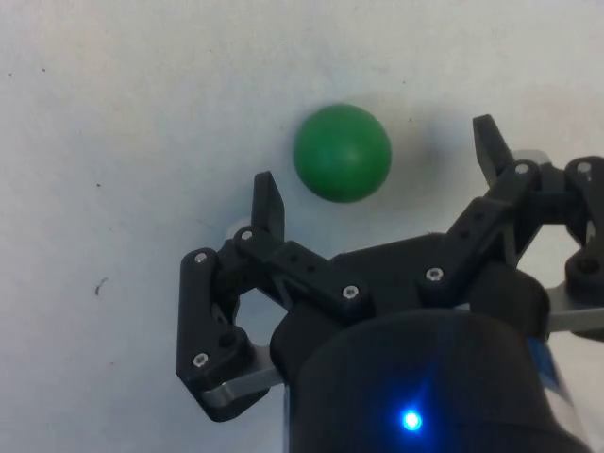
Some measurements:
What's the distance to the point at <366, 155> from the camera position (centimetres)? A rough figure will do.
Answer: ~24cm.
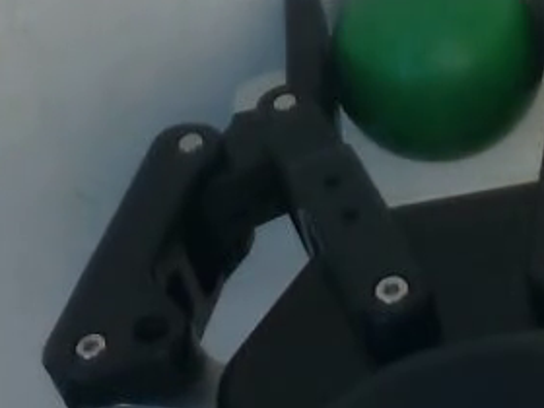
What's the distance to the point at <224, 309> from the camera position (centimetres)? A rough figure will do.
Answer: ~33cm.
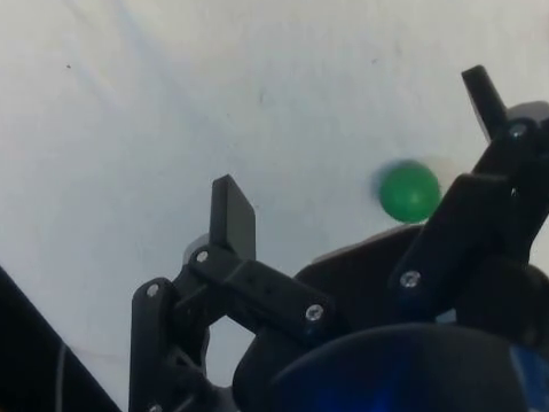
What's the distance to the point at <203, 84> from the camera position (centimetres)? A rough figure will do.
Answer: ~49cm.
